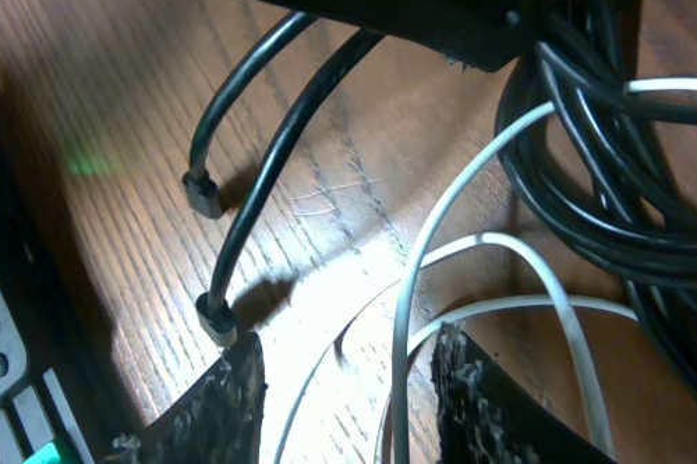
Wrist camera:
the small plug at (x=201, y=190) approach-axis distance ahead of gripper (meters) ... 0.069
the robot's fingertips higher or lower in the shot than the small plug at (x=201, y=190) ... lower
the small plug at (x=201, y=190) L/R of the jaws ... left
